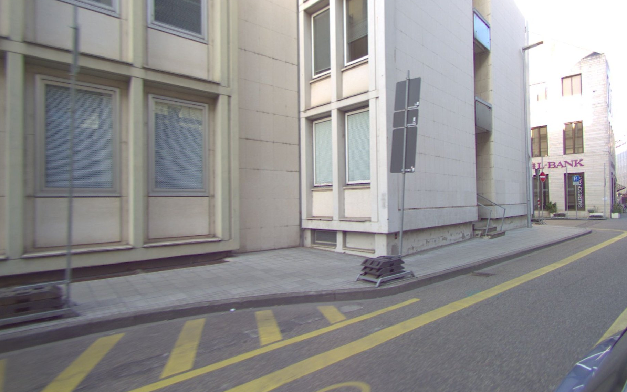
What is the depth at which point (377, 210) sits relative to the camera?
8.50 m

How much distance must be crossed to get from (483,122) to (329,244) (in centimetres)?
795

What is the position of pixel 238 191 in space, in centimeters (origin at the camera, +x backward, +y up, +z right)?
(-864, 10, -190)

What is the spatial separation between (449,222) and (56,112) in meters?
10.3

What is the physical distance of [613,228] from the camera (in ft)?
53.6

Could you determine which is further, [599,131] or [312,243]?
[599,131]

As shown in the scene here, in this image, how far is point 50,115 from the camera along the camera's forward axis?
6.58m

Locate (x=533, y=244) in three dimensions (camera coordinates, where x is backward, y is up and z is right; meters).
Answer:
(-10.96, -1.48, 7.04)

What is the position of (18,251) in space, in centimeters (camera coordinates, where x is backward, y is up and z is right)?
(-593, -93, -514)

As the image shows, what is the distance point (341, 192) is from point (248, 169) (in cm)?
264

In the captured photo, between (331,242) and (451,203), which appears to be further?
(451,203)

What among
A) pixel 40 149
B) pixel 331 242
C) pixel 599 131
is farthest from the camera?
pixel 599 131

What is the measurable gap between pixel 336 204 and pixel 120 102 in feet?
18.7

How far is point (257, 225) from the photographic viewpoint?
9.58m

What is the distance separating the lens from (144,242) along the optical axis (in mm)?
7283

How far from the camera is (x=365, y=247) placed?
353 inches

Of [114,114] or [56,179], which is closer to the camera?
[56,179]

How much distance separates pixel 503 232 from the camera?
12.9 m

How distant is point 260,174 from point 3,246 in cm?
558

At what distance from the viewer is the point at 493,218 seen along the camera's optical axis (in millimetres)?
13982

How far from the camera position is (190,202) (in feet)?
27.0

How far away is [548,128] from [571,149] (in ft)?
12.5

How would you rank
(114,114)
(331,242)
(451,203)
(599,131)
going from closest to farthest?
(114,114) < (331,242) < (451,203) < (599,131)
